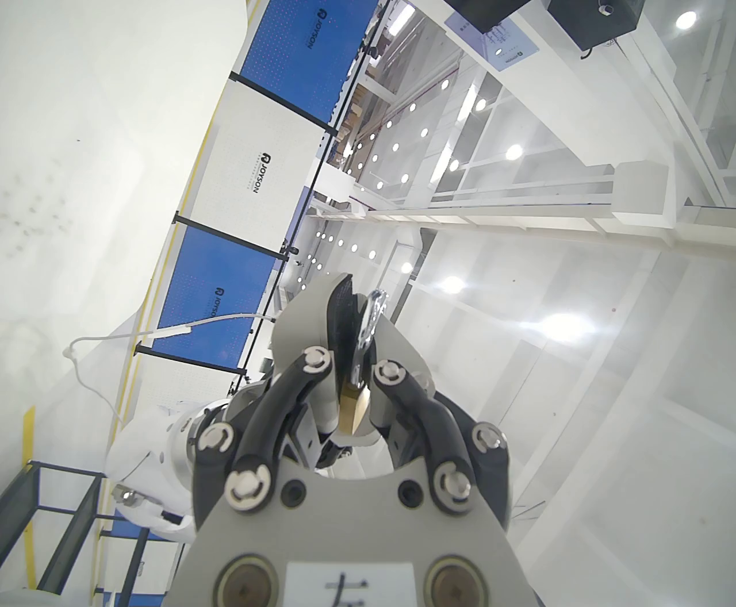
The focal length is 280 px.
(1) Depth reading at the surface at (454, 198)? Use meters. Tell me briefly.
Solution: Estimated at 8.32 metres.
(2) Taking depth into account, what's the distance between the surface at (591, 419) and the surface at (610, 31)? Use meters. Tell me briefly.
Solution: I'd say 5.51 metres.
(3) Measure the surface at (410, 237) to the surface at (612, 488), straight line. Use meters. Tell me briefly.
Solution: Somewhere around 8.23 metres.
(4) What's the camera depth reading for the surface at (612, 488)? Use meters. Tell me briefly.
Solution: 3.86 metres or so.
